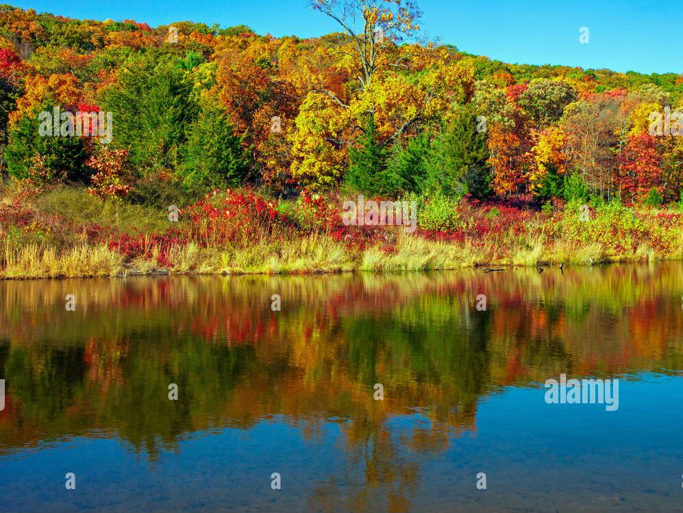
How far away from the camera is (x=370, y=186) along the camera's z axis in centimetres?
3430

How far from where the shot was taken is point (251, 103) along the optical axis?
5038cm

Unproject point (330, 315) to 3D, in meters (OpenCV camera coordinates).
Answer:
(-0.20, 1.11, 13.60)

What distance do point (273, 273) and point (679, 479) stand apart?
17.7 m

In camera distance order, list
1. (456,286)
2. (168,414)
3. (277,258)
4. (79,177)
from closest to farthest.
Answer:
(168,414) → (456,286) → (277,258) → (79,177)

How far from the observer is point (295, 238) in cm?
2376

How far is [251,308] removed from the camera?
14719 mm

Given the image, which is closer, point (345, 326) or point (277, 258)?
point (345, 326)

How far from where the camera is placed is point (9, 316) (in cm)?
1368

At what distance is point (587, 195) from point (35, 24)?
203 feet

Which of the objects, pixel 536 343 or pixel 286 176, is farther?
pixel 286 176

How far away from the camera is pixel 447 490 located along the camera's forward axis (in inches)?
201

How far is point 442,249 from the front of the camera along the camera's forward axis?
79.9 feet

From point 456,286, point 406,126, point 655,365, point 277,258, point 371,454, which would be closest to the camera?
point 371,454

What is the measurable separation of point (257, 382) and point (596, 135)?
47653 mm

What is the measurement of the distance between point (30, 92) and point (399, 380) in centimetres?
5213

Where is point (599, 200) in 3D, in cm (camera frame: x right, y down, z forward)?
(1333, -288, 3662)

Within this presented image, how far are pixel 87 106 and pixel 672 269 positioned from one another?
3836cm

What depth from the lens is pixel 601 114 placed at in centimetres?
5419

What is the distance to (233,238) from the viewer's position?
23.5 m

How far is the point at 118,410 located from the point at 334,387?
229 cm

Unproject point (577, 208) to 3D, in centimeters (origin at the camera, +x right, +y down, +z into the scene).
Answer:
(1005, -203, 3030)

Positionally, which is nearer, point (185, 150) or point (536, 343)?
point (536, 343)
